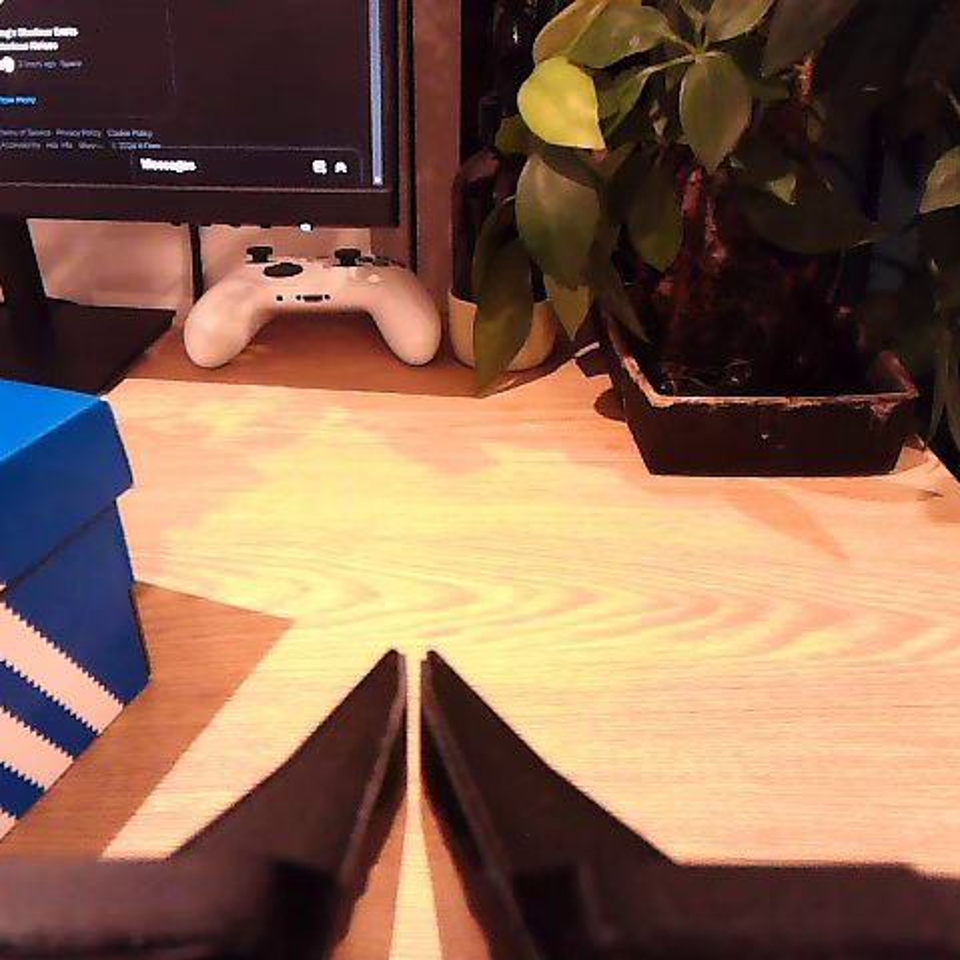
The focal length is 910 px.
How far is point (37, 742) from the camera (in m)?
0.276
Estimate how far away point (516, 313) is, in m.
0.498
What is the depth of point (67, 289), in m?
0.647
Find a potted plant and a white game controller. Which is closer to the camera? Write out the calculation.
Potted plant: at (720, 149), depth ≈ 34.9 cm
White game controller: at (347, 281), depth ≈ 56.5 cm
Compare the depths: 34.9 < 56.5
Closer to the camera: potted plant
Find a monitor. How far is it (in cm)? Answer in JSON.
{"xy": [187, 111], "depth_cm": 42.6}
